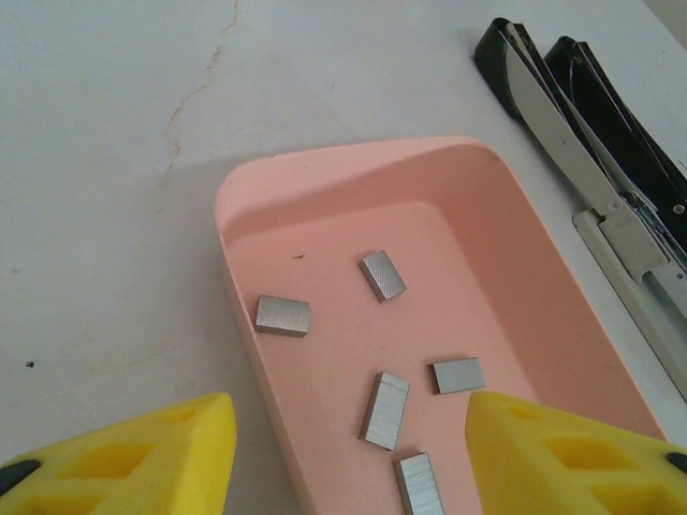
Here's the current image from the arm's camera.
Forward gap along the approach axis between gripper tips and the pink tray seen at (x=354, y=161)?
Roughly 93 mm.
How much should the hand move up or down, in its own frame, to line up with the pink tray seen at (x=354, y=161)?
Up by 35 mm.
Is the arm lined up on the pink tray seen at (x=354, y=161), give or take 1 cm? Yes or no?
No
